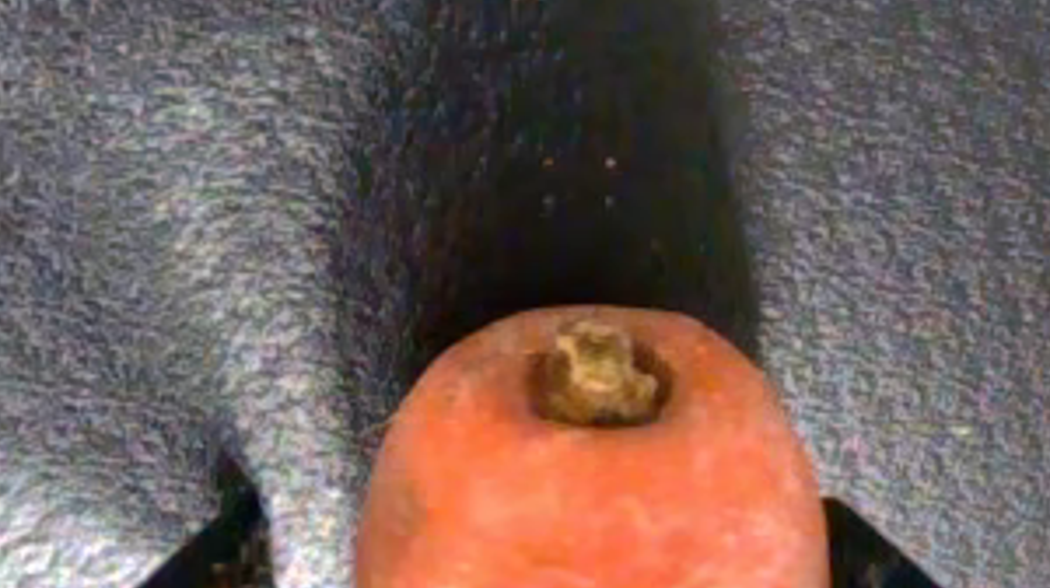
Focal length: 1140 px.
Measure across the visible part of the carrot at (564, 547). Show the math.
True size ≈ 3.3 cm
Opposite edges: (358, 547), (824, 547)
Size in the image = 824 - 358 = 466 px
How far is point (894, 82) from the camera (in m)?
0.090
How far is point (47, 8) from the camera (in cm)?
7.3
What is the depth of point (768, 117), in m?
0.089
